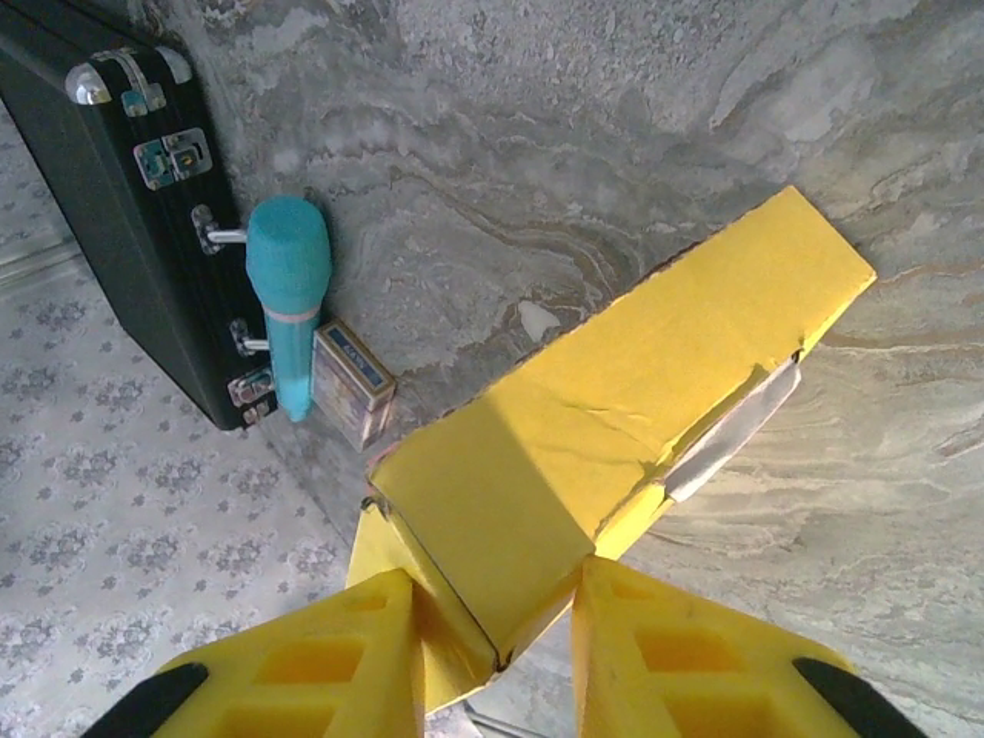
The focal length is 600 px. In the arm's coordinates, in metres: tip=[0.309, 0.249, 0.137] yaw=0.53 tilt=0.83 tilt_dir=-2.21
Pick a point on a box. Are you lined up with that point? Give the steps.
Box: at (494, 500)
Going straight down, the gripper lands at: (500, 597)
Gap right in the picture ≈ -0.005 m
Gap up in the picture ≈ 0.015 m
Picture right, in the arm's axes = (cos(yaw), sin(yaw)) = (cos(0.53), sin(0.53)) = (0.863, 0.506)
Picture up, in the arm's axes = (-sin(yaw), cos(yaw)) = (-0.506, 0.863)
Move = gap right × picture right + gap up × picture up = -0.005 × (0.863, 0.506) + 0.015 × (-0.506, 0.863) = (-0.012, 0.010) m
Target = tip + move = (0.309, 0.249) + (-0.012, 0.010) = (0.297, 0.259) m
Length of the move = √((-0.012)² + 0.010²) = 0.016 m
Lined up (within 0.02 m)? 0.016 < 0.02, so yes
